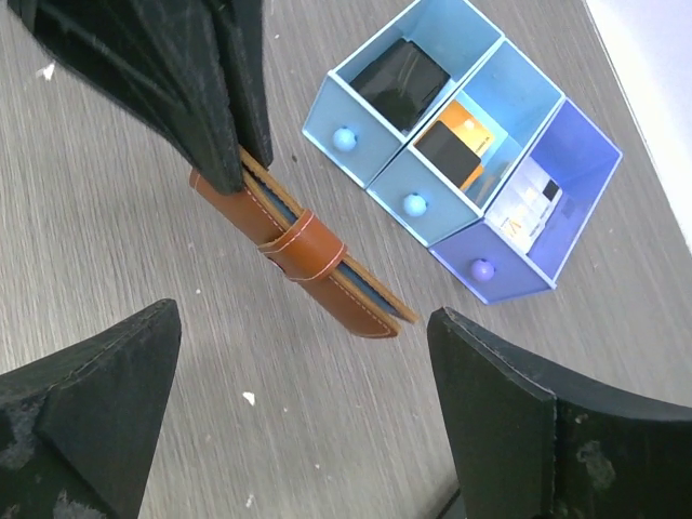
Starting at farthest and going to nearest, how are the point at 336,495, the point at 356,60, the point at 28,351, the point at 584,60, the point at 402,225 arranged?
the point at 584,60
the point at 402,225
the point at 356,60
the point at 336,495
the point at 28,351

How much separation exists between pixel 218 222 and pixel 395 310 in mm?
204

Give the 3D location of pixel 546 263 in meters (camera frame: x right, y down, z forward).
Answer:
(0.159, 0.003, 0.384)

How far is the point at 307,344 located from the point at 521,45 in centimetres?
41.8

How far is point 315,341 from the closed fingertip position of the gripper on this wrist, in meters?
0.206

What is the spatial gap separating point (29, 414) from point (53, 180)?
0.299m

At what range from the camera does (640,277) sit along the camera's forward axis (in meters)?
0.500

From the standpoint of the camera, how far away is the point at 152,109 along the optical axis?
0.156 metres

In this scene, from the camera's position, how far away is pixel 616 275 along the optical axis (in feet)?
1.603

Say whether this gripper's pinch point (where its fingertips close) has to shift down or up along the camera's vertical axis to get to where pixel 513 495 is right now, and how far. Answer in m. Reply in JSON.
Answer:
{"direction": "down", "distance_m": 0.027}

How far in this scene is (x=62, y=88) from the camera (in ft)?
1.079

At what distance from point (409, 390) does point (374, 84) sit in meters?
0.256

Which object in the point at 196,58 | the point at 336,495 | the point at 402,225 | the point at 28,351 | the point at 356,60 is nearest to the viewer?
the point at 196,58

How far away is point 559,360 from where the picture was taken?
43.1cm

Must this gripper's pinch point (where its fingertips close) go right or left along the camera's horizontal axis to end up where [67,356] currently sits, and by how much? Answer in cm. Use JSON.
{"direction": "left", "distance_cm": 4.4}

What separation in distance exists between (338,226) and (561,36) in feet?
1.284

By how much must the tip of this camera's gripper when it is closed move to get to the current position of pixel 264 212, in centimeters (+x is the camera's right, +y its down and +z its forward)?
(-1.6, -3.5, 2.2)

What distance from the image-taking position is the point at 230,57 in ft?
0.454

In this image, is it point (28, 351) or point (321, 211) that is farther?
point (321, 211)

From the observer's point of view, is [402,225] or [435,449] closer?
[435,449]

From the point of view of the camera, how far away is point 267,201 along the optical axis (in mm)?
170

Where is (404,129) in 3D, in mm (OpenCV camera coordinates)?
(50, -112, 405)

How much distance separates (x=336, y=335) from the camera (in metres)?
0.358

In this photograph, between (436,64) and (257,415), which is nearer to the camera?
(257,415)

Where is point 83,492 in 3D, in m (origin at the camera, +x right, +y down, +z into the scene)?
(-0.049, 0.044, 0.084)

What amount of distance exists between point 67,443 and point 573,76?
2.012 ft

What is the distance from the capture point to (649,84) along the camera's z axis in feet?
1.883
